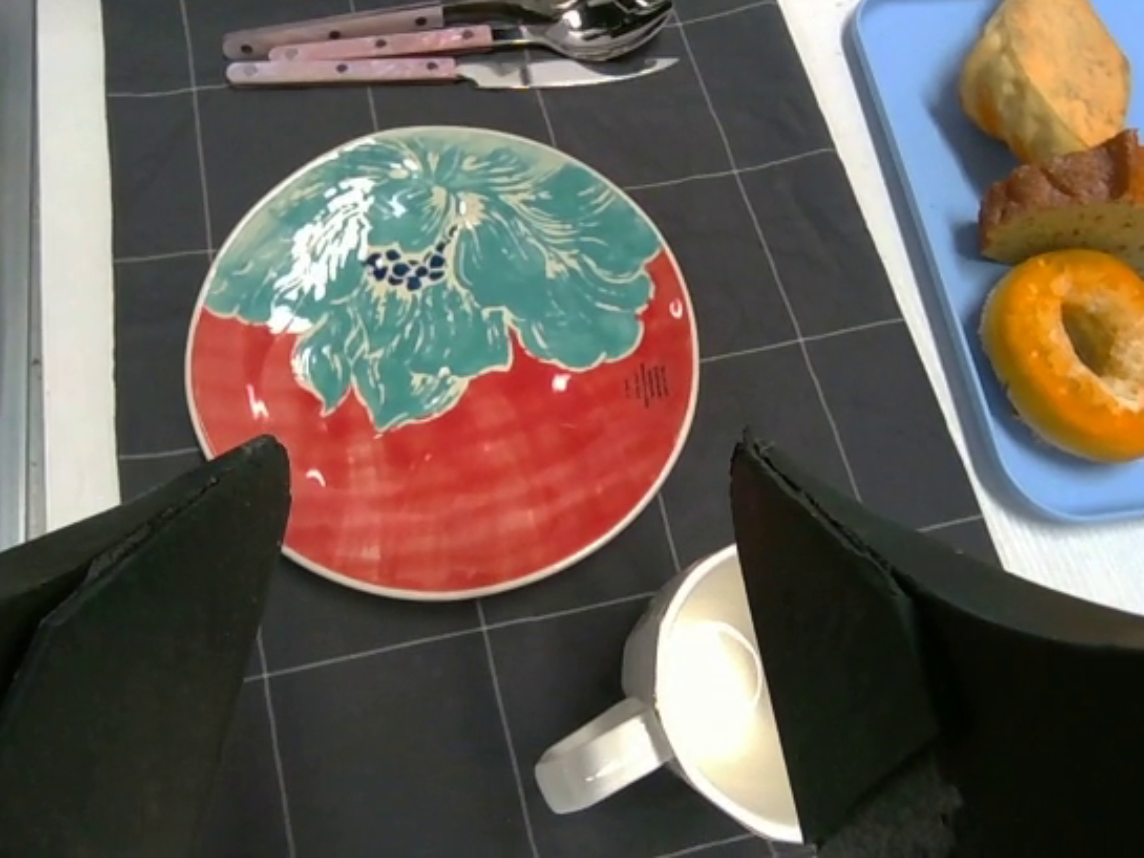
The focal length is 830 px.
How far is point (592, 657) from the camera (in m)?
0.333
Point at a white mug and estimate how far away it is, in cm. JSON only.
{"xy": [712, 710], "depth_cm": 32.0}
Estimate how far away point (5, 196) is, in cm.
39.6
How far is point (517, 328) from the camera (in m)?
0.374
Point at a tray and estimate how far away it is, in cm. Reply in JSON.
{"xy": [922, 206], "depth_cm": 41.0}
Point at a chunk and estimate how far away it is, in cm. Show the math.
Location: (1046, 57)
Edge pixels: (967, 116), (1105, 27)
Span in pixels = sqrt((1105 - 967)^2 + (116 - 27)^2) = 164 px
Actual span: about 7.9 cm
Distance from the camera = focal length * actual span / span in pixels = 830 * 7.9 / 164 = 40.0 cm
